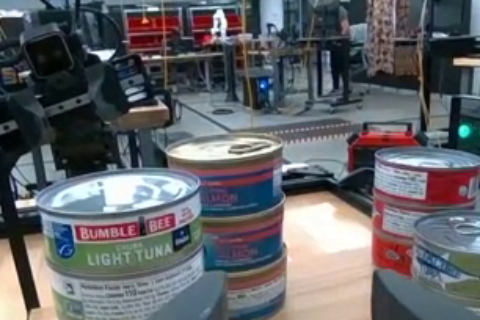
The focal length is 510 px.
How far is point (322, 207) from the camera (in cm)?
79.2
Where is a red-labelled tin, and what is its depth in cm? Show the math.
Position in the image: (427, 176)
Endpoints: (375, 176), (479, 176)
Size in the image = 479 - 375 = 104 px
Actual size: about 8.3 cm
Depth = focal length * actual size / size in the image = 510 * 8.3 / 104 = 40.7 cm
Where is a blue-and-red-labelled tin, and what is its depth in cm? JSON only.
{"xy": [236, 160], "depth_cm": 34.8}
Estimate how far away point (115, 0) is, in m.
4.141
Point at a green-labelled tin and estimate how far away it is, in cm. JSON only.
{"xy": [479, 248], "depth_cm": 32.9}
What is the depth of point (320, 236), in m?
0.683
